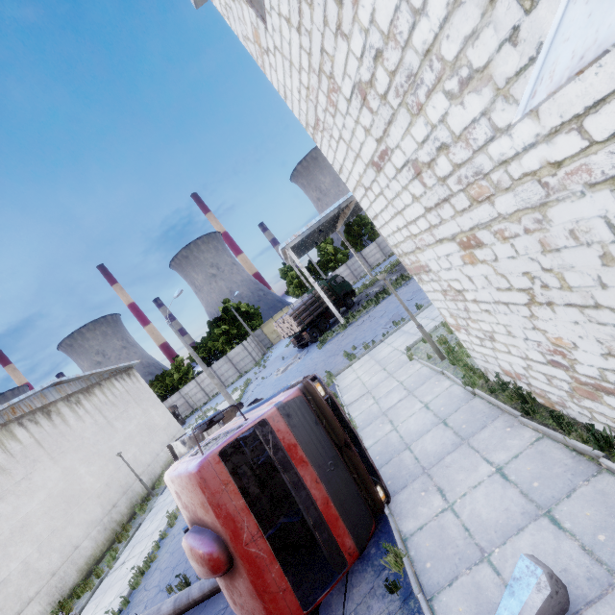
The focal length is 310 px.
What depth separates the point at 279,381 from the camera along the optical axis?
76.8 feet

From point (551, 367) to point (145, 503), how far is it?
21835mm

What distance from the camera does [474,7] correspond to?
91.6 inches

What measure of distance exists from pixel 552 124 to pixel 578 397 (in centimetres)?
410

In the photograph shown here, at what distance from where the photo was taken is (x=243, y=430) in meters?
5.09

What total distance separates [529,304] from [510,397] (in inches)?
119

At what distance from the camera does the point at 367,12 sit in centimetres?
324

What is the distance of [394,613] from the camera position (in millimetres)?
4328

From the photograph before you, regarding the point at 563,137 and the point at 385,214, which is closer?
the point at 563,137

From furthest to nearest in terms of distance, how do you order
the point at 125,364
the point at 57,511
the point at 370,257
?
1. the point at 370,257
2. the point at 125,364
3. the point at 57,511

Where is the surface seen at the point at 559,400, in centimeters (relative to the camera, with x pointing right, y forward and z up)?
(418, 509, -153)

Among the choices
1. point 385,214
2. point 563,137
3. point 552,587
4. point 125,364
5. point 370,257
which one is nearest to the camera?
point 563,137

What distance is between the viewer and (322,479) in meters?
5.29

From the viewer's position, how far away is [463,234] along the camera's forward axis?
4371 mm

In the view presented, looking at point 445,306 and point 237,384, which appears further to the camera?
point 237,384

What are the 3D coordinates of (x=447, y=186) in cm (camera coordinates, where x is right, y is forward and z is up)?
(181, 399, 156)

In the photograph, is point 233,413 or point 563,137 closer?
point 563,137

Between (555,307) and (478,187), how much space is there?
1.74 metres

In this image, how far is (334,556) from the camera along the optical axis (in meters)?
5.09

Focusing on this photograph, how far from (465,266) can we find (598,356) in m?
1.99

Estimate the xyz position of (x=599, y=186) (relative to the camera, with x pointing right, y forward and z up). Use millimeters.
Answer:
(2273, 2396, 940)

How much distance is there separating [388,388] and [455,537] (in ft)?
19.0

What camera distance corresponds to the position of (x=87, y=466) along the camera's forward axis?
55.3ft
